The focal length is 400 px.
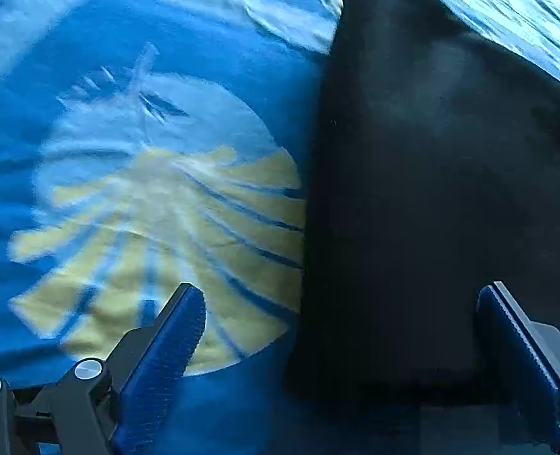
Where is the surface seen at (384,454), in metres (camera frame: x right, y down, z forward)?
(0.034, 0.083, 0.122)

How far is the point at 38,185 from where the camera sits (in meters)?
0.134

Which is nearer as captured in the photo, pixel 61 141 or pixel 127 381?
pixel 127 381

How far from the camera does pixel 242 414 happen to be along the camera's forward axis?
11.9cm

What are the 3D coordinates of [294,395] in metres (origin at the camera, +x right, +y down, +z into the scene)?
(0.003, 0.058, 0.127)

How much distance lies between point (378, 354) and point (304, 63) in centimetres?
17.1

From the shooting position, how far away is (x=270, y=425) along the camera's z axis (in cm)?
11.9

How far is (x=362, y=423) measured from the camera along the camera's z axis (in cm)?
12.6

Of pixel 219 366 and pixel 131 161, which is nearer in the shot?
pixel 219 366

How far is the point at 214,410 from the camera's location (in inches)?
4.62

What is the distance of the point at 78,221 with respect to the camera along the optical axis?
0.134 m

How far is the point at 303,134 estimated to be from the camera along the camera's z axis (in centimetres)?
18.8

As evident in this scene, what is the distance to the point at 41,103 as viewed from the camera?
15.1cm

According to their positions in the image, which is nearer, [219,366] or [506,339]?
[506,339]

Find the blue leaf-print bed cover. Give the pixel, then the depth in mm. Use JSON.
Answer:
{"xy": [18, 113], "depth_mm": 145}

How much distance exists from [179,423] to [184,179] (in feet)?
0.305

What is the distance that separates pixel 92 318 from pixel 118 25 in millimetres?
159

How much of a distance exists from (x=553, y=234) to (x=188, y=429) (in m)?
0.164
